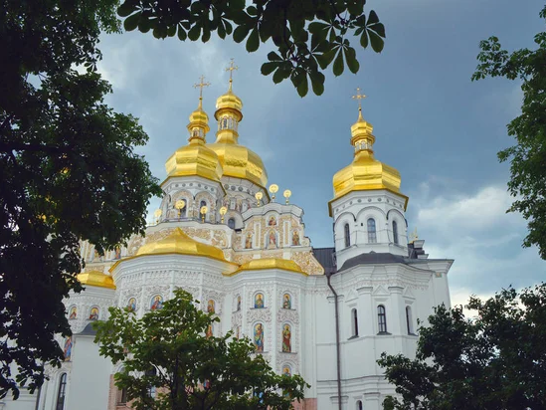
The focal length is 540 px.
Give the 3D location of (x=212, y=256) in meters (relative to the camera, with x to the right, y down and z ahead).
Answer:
(-3.14, 2.65, 27.79)

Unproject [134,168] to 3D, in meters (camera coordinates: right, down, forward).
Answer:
(-2.47, -0.65, 9.61)

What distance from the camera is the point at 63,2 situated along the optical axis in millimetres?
7001

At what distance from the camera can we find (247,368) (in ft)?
41.2

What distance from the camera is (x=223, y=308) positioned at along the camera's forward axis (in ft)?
90.4

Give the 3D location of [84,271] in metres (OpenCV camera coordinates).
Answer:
(-11.12, 3.90, 31.73)

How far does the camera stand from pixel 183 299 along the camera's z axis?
13506 mm

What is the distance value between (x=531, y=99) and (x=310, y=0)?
846 centimetres

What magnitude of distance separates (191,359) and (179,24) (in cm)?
926

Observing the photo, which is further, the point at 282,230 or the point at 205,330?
the point at 282,230

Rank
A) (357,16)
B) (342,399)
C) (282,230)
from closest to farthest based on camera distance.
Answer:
(357,16) < (342,399) < (282,230)

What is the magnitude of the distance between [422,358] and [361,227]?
13.6 m

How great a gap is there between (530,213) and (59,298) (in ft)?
33.8

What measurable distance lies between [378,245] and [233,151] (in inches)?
638

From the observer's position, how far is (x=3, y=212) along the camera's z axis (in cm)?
818

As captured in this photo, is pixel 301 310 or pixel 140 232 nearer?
pixel 140 232

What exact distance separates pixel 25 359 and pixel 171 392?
5116 mm

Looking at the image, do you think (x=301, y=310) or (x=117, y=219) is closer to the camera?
(x=117, y=219)

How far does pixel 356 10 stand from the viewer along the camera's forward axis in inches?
159

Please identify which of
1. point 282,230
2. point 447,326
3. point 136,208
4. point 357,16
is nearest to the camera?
point 357,16

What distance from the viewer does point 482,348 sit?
1502 cm

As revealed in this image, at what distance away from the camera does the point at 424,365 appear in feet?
54.0

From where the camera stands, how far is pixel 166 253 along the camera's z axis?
2721 cm
